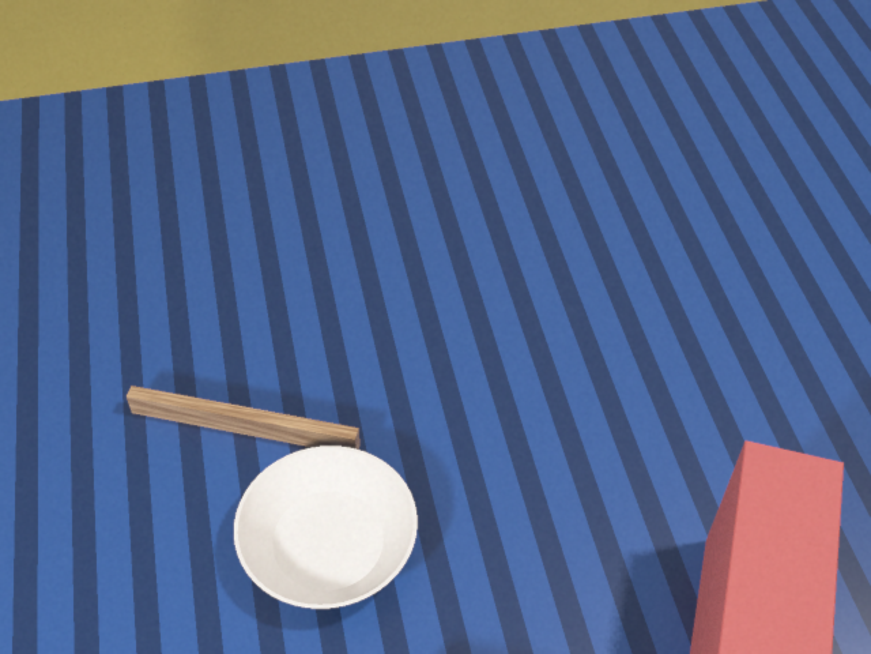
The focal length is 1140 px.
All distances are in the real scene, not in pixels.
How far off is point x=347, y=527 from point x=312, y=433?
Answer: 7.4 cm.
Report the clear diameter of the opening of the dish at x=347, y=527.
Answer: 11.6 cm.
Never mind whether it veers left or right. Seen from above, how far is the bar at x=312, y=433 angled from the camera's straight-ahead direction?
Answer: 78°.
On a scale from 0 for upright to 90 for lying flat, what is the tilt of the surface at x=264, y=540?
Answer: 45°.
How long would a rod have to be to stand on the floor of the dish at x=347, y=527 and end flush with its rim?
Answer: 2.2 cm.
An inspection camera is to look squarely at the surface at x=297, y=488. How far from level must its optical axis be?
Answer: 45°.
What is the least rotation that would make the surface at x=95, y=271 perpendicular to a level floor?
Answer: 90°.
